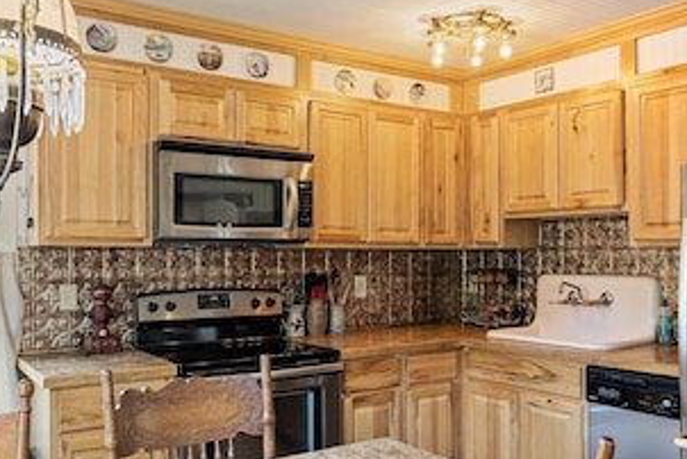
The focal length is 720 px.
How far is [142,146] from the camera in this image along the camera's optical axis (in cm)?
326

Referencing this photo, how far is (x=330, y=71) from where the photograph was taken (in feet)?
12.7

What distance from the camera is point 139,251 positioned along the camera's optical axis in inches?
137

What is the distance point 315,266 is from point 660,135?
1918mm

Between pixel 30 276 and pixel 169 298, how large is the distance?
0.62m

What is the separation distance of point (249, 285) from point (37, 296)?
104 centimetres

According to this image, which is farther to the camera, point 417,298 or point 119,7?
point 417,298

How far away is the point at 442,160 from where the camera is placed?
13.8 ft

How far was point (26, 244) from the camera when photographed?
3100 millimetres

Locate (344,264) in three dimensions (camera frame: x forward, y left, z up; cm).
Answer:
(418, -1, -21)

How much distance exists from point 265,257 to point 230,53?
106 centimetres

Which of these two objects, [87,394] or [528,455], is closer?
[87,394]

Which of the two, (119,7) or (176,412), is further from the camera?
(119,7)

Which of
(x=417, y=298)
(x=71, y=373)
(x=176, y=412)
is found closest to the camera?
(x=176, y=412)

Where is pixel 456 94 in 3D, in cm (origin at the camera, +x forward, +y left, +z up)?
(434, -68, 81)

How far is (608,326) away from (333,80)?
195cm

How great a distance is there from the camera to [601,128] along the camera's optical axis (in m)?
3.50

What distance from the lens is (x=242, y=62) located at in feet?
11.8

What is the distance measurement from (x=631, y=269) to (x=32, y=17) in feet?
10.3

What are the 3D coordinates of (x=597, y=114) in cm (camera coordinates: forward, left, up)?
(353, -125, 56)

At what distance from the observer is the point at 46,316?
10.6 feet

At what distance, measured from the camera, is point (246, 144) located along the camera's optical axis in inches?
138

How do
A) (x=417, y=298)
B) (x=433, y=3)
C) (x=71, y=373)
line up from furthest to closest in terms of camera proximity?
(x=417, y=298), (x=433, y=3), (x=71, y=373)
